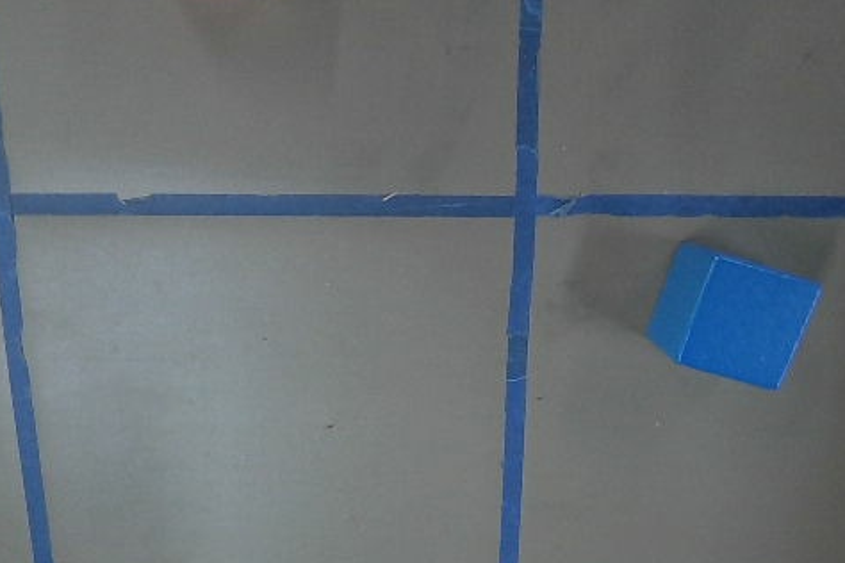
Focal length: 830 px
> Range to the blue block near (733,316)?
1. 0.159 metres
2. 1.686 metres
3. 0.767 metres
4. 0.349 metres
4
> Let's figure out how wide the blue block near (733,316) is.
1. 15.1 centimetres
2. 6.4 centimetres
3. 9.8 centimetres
2
